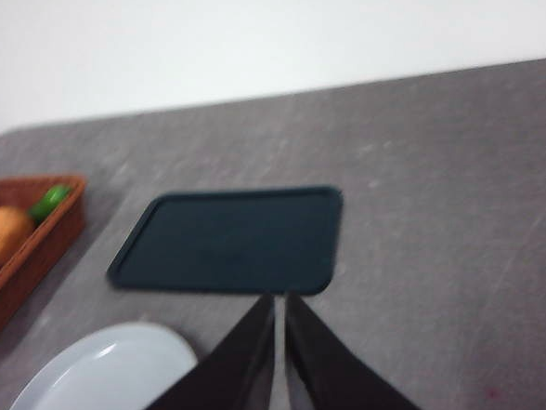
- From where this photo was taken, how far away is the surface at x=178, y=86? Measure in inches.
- It's 31.6 in away.
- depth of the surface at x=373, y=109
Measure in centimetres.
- I'd say 64.6 cm.
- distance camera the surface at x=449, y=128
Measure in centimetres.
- It's about 56.0 cm away.
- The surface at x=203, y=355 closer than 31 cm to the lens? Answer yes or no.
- No
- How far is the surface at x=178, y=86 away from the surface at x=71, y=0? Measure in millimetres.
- approx 226 mm
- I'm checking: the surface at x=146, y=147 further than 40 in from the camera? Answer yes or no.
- No
